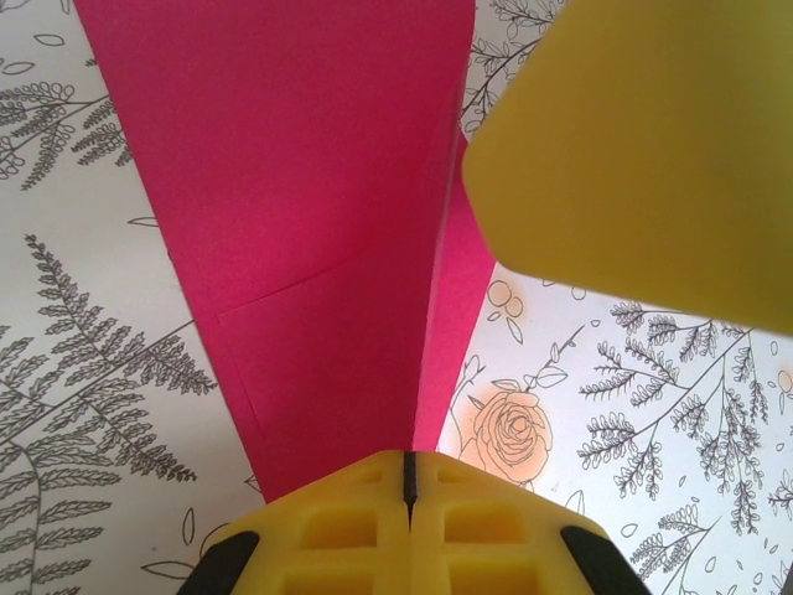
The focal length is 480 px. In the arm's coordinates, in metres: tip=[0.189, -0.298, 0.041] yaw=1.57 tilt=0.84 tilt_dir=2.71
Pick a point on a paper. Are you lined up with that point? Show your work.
Paper: pixel (290, 127)
Going straight down, the gripper lands at: (362, 469)
Error right in the image ~ -0.023 m
Error up in the image ~ 0.088 m
Image right, in the arm's axes = (cos(yaw), sin(yaw)) = (cos(1.57), sin(1.57)) = (0.001, 1.000)
Image up, in the arm's axes = (-sin(yaw), cos(yaw)) = (-1.000, 0.001)
Move = error right * image right + error up * image up = -0.023 * (0.001, 1.000) + 0.088 * (-1.000, 0.001) = (-0.088, -0.023) m
Target = tip + move = (0.189, -0.298) + (-0.088, -0.023) = (0.101, -0.321) m
Distance to move = sqrt((-0.088)**2 + (-0.023)**2) = 0.091 m
Lined up (within 0.02 m)? 0.091 >= 0.02, so no
